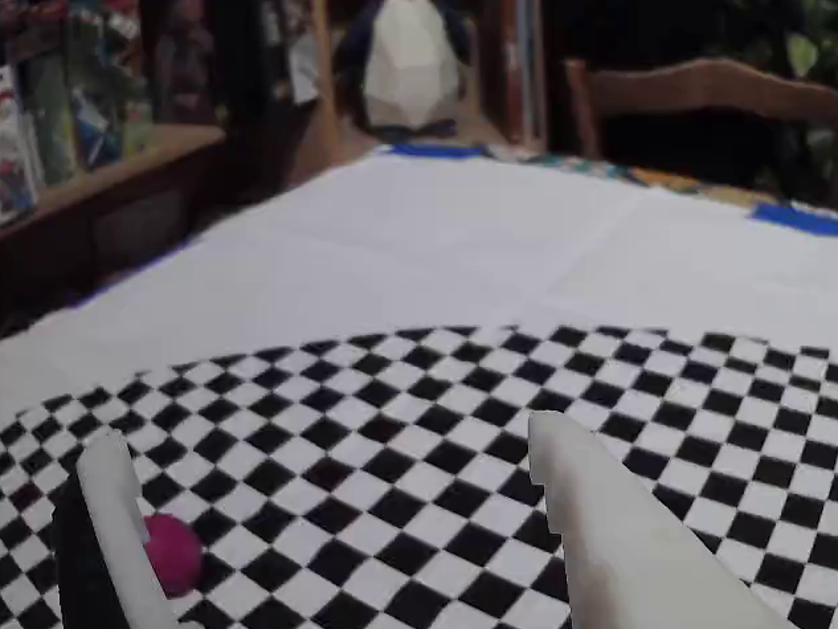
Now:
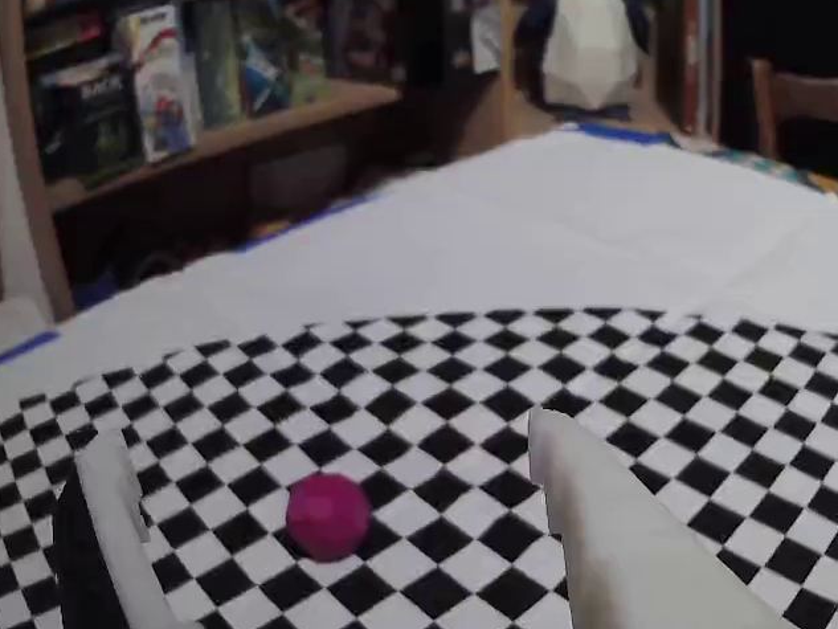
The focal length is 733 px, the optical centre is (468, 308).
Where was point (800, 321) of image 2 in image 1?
[623, 321]
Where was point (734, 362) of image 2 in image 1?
[553, 369]
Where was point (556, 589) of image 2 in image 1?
[387, 609]
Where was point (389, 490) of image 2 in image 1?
[221, 526]
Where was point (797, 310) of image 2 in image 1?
[619, 310]
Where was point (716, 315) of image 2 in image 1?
[532, 325]
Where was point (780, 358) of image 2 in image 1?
[602, 360]
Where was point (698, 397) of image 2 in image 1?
[516, 409]
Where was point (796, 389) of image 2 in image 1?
[621, 390]
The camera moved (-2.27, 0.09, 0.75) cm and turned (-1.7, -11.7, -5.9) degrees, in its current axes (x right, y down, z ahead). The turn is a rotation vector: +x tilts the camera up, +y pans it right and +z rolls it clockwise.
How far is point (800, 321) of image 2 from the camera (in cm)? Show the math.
Match in image 1: (623, 321)
Lens distortion: too large to triangulate
Estimated depth ≈ 39.8 cm
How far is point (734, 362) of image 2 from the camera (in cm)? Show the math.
Match in image 1: (553, 369)
Lens distortion: too large to triangulate
Estimated depth ≈ 36.9 cm
